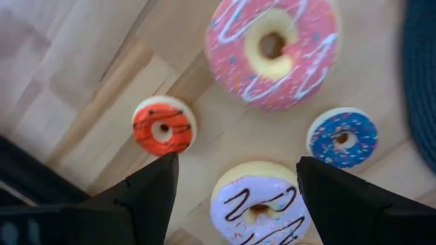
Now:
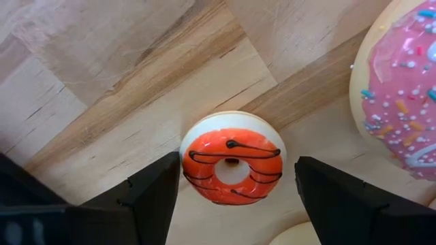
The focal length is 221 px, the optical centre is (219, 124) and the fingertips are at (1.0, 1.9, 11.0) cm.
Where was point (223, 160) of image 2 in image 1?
[157, 127]
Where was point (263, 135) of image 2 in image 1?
[168, 104]
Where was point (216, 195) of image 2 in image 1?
[156, 148]
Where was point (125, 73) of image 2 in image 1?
[95, 88]
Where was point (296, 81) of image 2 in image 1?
[189, 72]
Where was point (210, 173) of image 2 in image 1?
[147, 134]
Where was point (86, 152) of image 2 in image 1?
[83, 143]
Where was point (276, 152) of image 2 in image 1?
[181, 112]
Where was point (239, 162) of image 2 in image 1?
[169, 126]
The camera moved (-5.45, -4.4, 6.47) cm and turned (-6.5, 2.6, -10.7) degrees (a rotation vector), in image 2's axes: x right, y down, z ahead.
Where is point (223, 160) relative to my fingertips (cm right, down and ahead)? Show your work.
In image 1: (157, 127)
Lens distortion: small
With the camera's turn undone = (157, 127) rotated by (6.5, -2.6, 10.7) degrees = (148, 89)
Shift in x = 148 − 223 = -75 px
Pixels from centre = 148 − 219 = -71 px
Depth = (focal length × move right − pixels from centre × move ahead) / shift = (221 × (-5.45) − (-71) × 6.47) / (-75) = (-1204.45 − (-459.37)) / (-75) = -745.08 / (-75) = 9.9 cm
Right of the camera = (x − centre x) × depth / focal length = (223 − 219) × 9.9 / 221 = 0.2 cm
Down from the camera = (y − centre y) × depth / focal length = (160 − 124) × 9.9 / 221 = 1.6 cm
From the fingertips = (right, down, depth) − fingertips = (0.2, 1.6, 9.9) − (1.0, 1.9, 11.0) = (-0.8, -0.3, -1.1) cm
If I closed now, would that point be between the fingertips? yes
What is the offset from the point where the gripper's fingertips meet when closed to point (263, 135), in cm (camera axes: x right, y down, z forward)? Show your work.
In image 1: (168, 104)
Lens distortion: small
With the camera's turn undone = (168, 104) rotated by (6.5, -2.6, 10.7) degrees = (163, 68)
Shift in x = 163 − 263 = -100 px
Pixels from centre = 163 − 219 = -56 px
Depth = (focal length × move right − pixels from centre × move ahead) / shift = (221 × (-5.45) − (-56) × 6.47) / (-100) = (-1204.45 − (-362.32)) / (-100) = -842.13 / (-100) = 8.4 cm
Right of the camera = (x − centre x) × depth / focal length = (263 − 219) × 8.4 / 221 = 1.7 cm
Down from the camera = (y − centre y) × depth / focal length = (135 − 124) × 8.4 / 221 = 0.4 cm
From the fingertips = (right, down, depth) − fingertips = (1.7, 0.4, 8.4) − (1.0, 1.9, 11.0) = (0.7, -1.5, -2.6) cm
If I closed now, would that point be between the fingertips? no
